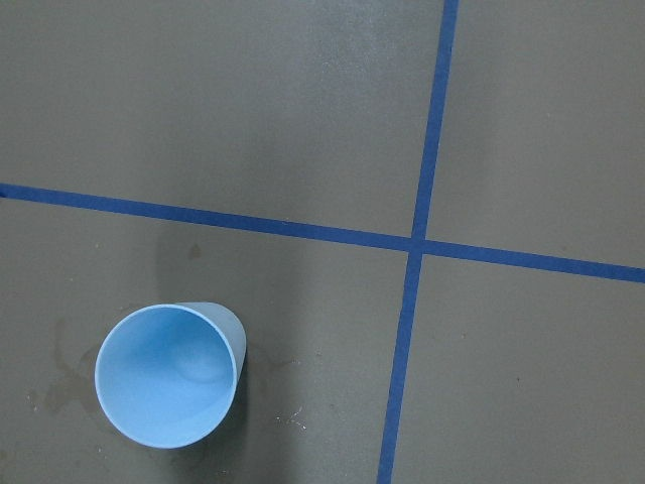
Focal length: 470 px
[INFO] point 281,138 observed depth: 326mm
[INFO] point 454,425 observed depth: 327mm
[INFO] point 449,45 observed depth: 322mm
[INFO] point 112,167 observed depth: 329mm
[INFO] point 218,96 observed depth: 326mm
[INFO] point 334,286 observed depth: 327mm
